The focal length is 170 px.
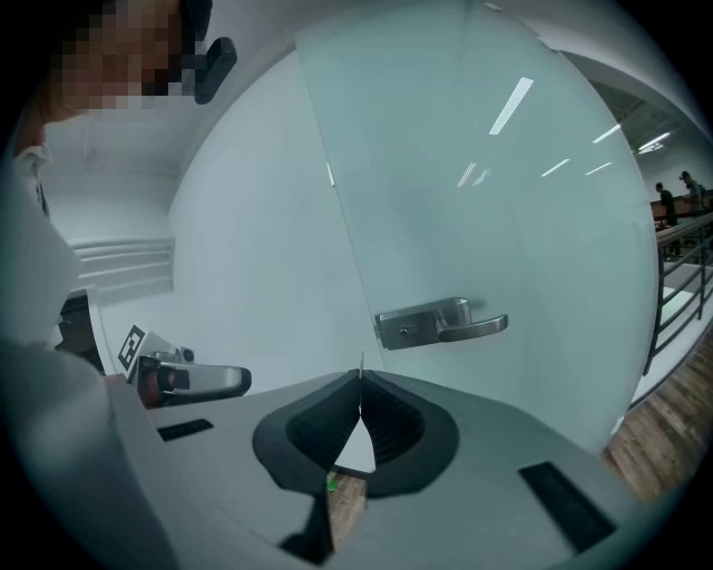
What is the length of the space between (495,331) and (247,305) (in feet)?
1.960

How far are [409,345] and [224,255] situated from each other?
62.1 cm

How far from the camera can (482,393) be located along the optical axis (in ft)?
0.893

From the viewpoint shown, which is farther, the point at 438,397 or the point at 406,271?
the point at 406,271

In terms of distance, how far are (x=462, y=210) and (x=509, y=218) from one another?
0.088m

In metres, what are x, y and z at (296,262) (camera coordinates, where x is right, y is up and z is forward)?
(-0.144, 0.052, 0.379)

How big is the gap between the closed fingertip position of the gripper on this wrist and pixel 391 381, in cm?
3.5

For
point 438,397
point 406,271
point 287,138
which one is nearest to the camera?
point 438,397

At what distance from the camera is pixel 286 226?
0.388 m

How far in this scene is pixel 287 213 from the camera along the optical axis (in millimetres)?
387

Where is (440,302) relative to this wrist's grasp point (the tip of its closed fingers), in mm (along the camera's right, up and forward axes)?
(153, 21, 174)

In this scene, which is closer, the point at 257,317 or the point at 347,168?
the point at 347,168

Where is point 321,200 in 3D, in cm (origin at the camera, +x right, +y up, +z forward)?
(-8.2, 18.7, 34.8)

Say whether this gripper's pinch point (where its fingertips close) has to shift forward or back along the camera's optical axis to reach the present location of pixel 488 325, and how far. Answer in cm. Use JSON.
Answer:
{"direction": "forward", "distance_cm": 9.5}

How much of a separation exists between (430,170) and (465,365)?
1.246 ft

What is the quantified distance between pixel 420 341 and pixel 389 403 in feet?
0.771

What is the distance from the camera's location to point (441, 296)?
0.927 ft

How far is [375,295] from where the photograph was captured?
0.317 metres

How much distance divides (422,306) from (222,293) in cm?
63.9

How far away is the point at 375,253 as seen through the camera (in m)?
0.309

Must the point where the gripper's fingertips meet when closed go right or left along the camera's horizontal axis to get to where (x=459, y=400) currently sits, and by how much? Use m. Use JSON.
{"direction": "right", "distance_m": 0.051}

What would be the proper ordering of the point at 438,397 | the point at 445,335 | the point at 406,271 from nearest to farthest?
1. the point at 438,397
2. the point at 445,335
3. the point at 406,271

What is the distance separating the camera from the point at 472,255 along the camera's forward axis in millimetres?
259

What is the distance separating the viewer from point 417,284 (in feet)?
0.965

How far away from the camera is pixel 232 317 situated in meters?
0.495

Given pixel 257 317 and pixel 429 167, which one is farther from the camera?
pixel 257 317

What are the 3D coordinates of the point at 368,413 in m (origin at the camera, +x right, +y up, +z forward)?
(0.006, -0.081, 0.090)
